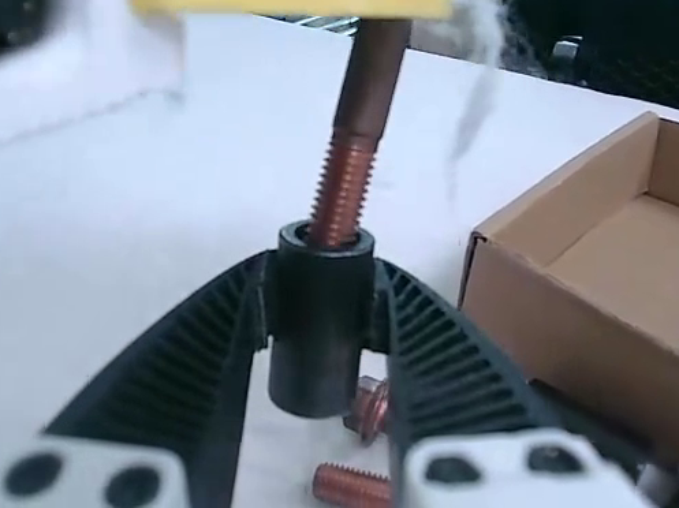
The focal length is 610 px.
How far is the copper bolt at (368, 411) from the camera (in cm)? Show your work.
Physical size ~ 1.7 cm
Opposite edges: (359, 435), (382, 381)
Size in pixels = sqrt((382 - 359)**2 + (435 - 381)**2) = 59 px
Distance from the camera = focal length * physical size / size in pixels = 610 * 1.7 / 59 = 17.6 cm
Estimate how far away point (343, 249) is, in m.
0.120
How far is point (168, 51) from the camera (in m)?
0.067
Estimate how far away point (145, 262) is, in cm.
27.2
